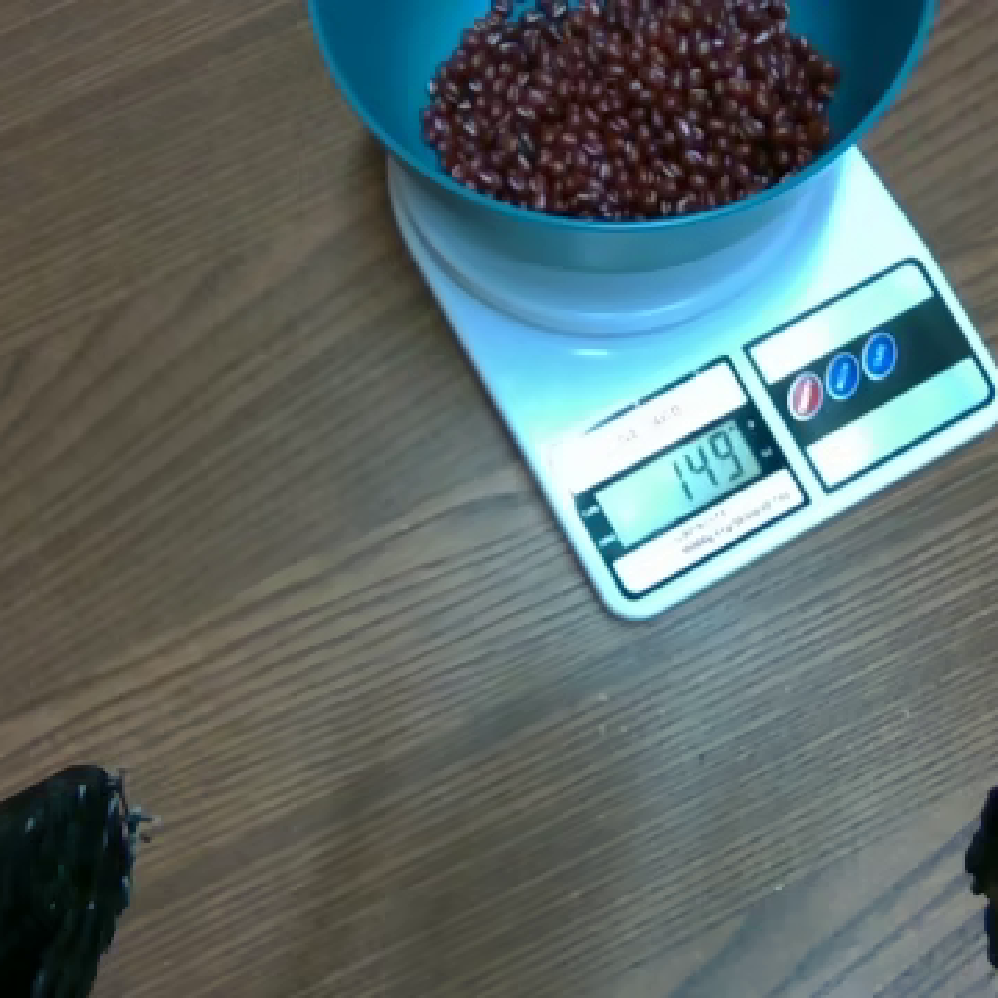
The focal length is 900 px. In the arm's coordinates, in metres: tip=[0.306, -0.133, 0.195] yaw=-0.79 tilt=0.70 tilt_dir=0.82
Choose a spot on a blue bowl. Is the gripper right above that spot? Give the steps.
Blue bowl: pixel (386, 42)
Where the gripper would land: (578, 754)
Offset right in the picture ≈ -0.059 m
Offset up in the picture ≈ 0.206 m
Picture right, in the arm's axes = (cos(yaw), sin(yaw)) = (cos(-0.79), sin(-0.79)) = (0.704, -0.710)
Picture up, in the arm's axes = (-sin(yaw), cos(yaw)) = (0.710, 0.704)
Move = offset right · picture right + offset up · picture up = -0.059 · (0.704, -0.710) + 0.206 · (0.710, 0.704) = (0.105, 0.187) m
Goal = tip + move = (0.306, -0.133) + (0.105, 0.187) = (0.411, 0.054) m
Length of the move = √(0.105² + 0.187²) = 0.214 m
Lined up (within 0.02 m)? 0.214 ≥ 0.02, so no
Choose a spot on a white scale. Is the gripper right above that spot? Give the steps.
White scale: pixel (733, 386)
Where the gripper would land: (578, 754)
Offset right in the picture ≈ 0.049 m
Offset up in the picture ≈ 0.118 m
Picture right, in the arm's axes = (cos(yaw), sin(yaw)) = (cos(-0.79), sin(-0.79)) = (0.704, -0.710)
Picture up, in the arm's axes = (-sin(yaw), cos(yaw)) = (0.710, 0.704)
Move = offset right · picture right + offset up · picture up = 0.049 · (0.704, -0.710) + 0.118 · (0.710, 0.704) = (0.118, 0.048) m
Goal = tip + move = (0.306, -0.133) + (0.118, 0.048) = (0.424, -0.085) m
Length of the move = √(0.118² + 0.048²) = 0.127 m
Lined up (within 0.02 m)? 0.127 ≥ 0.02, so no
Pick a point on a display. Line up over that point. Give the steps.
Display: pixel (702, 469)
Where the gripper would land: (578, 754)
Offset right in the picture ≈ 0.039 m
Offset up in the picture ≈ 0.091 m
Picture right, in the arm's axes = (cos(yaw), sin(yaw)) = (cos(-0.79), sin(-0.79)) = (0.704, -0.710)
Picture up, in the arm's axes = (-sin(yaw), cos(yaw)) = (0.710, 0.704)
Move = offset right · picture right + offset up · picture up = 0.039 · (0.704, -0.710) + 0.091 · (0.710, 0.704) = (0.092, 0.036) m
Goal = tip + move = (0.306, -0.133) + (0.092, 0.036) = (0.398, -0.097) m
Length of the move = √(0.092² + 0.036²) = 0.099 m
Lined up before the move (within 0.02 m)? 0.099 ≥ 0.02, so no
